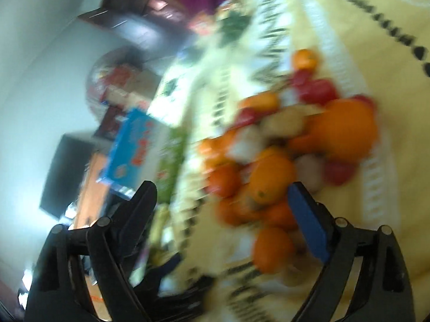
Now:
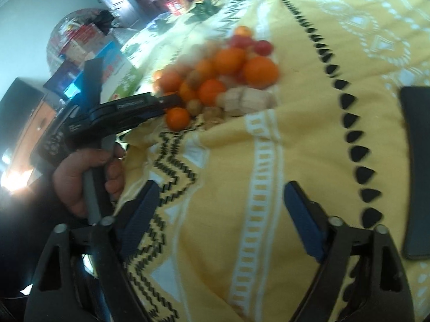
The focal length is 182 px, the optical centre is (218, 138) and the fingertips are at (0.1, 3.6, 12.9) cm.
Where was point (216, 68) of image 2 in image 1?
[285, 180]
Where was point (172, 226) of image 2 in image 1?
out of view
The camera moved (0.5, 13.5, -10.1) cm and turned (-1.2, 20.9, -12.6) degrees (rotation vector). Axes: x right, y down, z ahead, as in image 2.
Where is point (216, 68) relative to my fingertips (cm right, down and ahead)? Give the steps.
In image 1: (285, 180)
Lens distortion: small
With the camera's turn undone = (285, 180) rotated by (1.2, -20.9, 12.6) degrees = (207, 180)
Disparity in y = 180 - 68 = 112 px
Pixels from centre = 180 - 138 = 42 px
Depth = (focal length * move down - pixels from centre * move ahead) / disparity = (182 * 13.5 - 42 * (-10.1)) / 112 = (2457 - (-424.2)) / 112 = 2881.2 / 112 = 25.7 cm
Right of the camera: about -0.4 cm
Down from the camera: about -10.4 cm
Offset = (right, down, depth) - fingertips = (-0.4, -10.4, 25.7) - (0.1, 3.6, 12.9) = (-0.5, -14.0, 12.8) cm
Between the fingers? no
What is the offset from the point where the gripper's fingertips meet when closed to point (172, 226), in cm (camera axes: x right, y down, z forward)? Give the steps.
In image 1: out of view, so can't triangulate
Estimated depth: about 14.7 cm
Right of the camera: about -4.1 cm
Down from the camera: about 7.9 cm
Offset = (right, down, depth) - fingertips = (-4.1, 7.9, 14.7) - (0.1, 3.6, 12.9) = (-4.2, 4.3, 1.8) cm
Between the fingers? no
